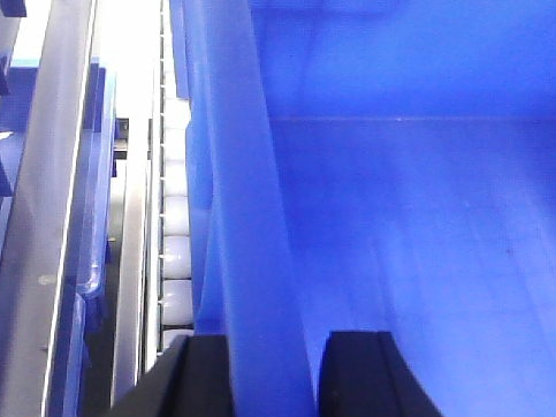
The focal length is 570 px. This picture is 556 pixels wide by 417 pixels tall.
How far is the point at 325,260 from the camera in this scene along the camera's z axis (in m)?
0.309

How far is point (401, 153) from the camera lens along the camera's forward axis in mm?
354

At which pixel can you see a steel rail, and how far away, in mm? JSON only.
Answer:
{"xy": [45, 243], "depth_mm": 364}

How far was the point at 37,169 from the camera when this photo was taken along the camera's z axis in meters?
0.394

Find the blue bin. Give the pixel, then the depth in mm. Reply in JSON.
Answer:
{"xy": [470, 243], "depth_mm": 335}

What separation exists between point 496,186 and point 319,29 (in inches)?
5.95

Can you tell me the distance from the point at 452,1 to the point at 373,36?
42 millimetres

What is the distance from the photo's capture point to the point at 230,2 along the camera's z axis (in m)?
0.156

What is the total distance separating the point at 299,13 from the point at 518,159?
0.174 meters

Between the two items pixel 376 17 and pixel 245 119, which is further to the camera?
pixel 376 17

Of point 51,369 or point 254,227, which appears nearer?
point 254,227

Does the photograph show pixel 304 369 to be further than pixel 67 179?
No

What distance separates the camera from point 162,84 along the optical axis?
51.4 cm

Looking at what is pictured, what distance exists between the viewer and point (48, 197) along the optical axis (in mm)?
383

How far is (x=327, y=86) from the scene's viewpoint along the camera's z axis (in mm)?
324

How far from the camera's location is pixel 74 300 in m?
0.359

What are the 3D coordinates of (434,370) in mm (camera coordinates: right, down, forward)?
(82, 84, 299)

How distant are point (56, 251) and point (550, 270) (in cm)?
29.9

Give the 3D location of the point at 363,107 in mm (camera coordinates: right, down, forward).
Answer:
(52, -62, 347)
